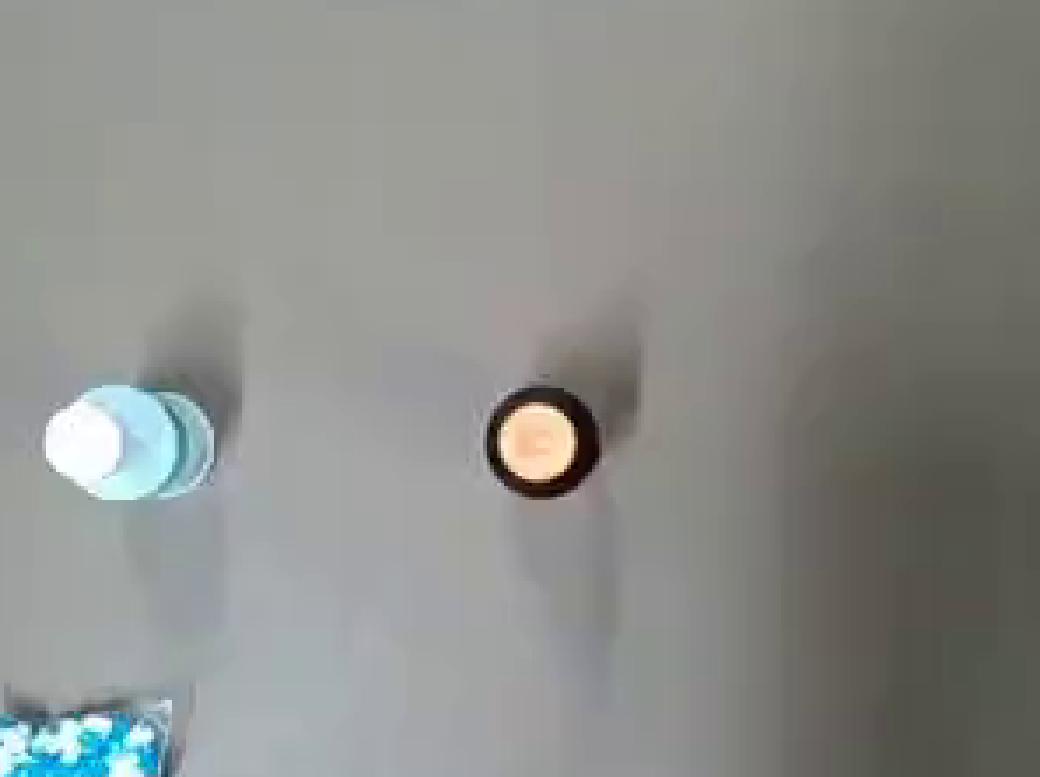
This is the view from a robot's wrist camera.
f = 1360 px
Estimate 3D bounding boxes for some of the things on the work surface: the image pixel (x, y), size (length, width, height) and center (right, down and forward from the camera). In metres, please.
- white bottle: [113, 442]; [0.042, 0.039, 0.093]; [-0.154, 0.024, 0.567] m

